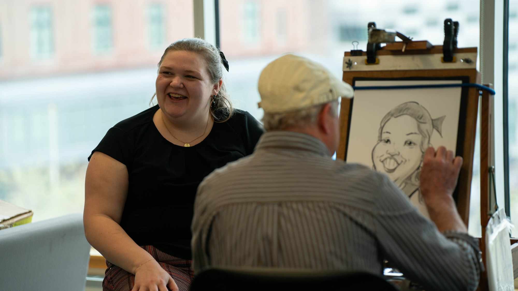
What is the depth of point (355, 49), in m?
4.15
